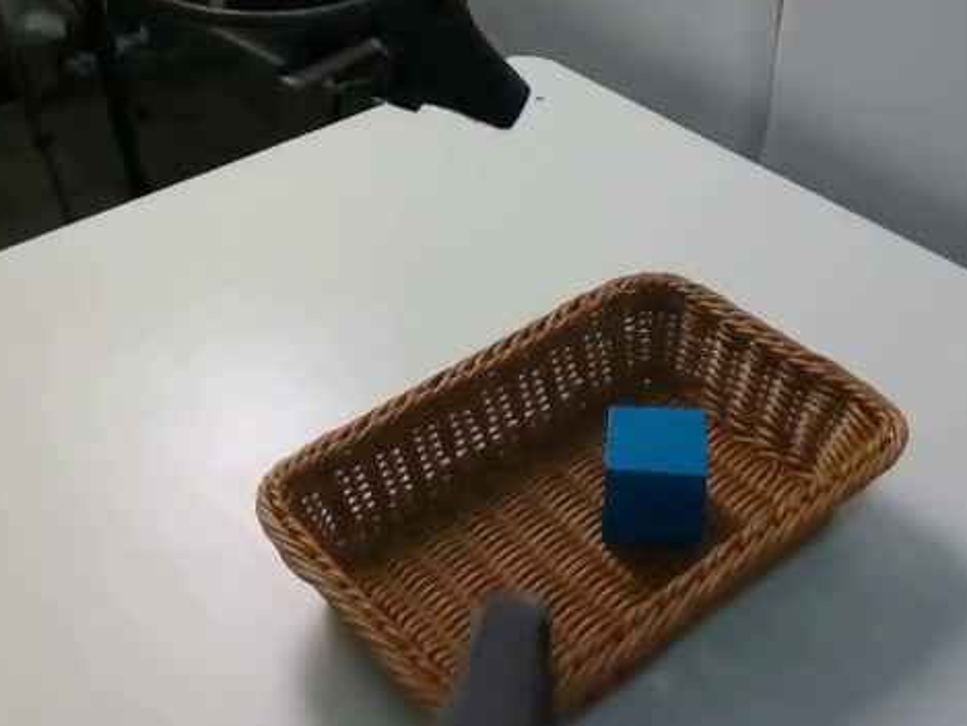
Determine the physical width of the blue cube at [656, 467].
Around 49 millimeters, I'd say.
Next: overall length of the blue cube at [656, 467].
I'd put the blue cube at [656, 467] at 70 millimeters.
How far are the wicker basket at [458, 496] and the blue cube at [656, 467] from each other?
They're about 120 millimeters apart.
